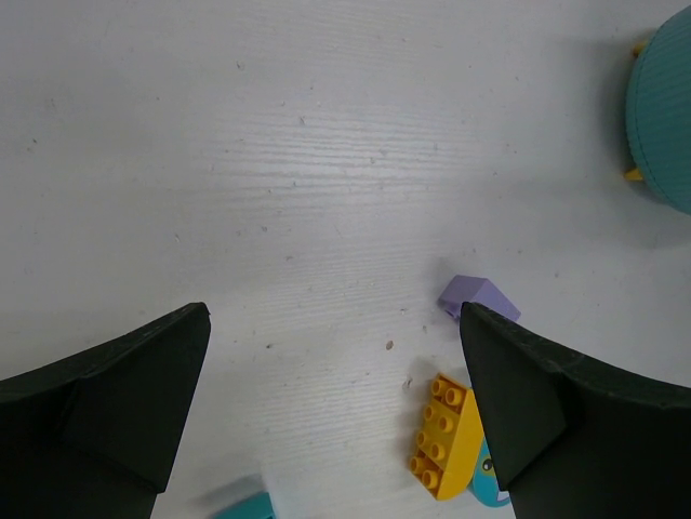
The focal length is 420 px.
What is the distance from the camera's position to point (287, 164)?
228 millimetres

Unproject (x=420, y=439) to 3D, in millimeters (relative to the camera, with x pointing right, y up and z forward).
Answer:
(45, -109, 253)

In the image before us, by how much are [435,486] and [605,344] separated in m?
0.17

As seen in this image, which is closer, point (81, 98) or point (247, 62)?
point (81, 98)

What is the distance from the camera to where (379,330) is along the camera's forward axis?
0.25 metres

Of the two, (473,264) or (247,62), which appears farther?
(473,264)

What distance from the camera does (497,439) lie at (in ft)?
0.37

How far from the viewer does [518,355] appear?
98 millimetres

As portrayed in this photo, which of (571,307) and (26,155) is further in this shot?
(571,307)

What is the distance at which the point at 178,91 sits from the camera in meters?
0.21

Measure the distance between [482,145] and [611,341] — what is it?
0.570 feet

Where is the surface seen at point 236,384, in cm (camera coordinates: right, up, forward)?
(-5.8, -6.6, 22.4)

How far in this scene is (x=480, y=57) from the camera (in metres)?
0.26

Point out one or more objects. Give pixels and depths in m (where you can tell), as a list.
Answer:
- loose purple brick (479, 297)
- yellow brick (444, 435): 0.236 m

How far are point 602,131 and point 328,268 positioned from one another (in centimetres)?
22.0

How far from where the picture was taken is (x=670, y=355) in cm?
32.2

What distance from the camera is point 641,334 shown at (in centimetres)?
31.2

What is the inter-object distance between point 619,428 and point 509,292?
0.730 feet
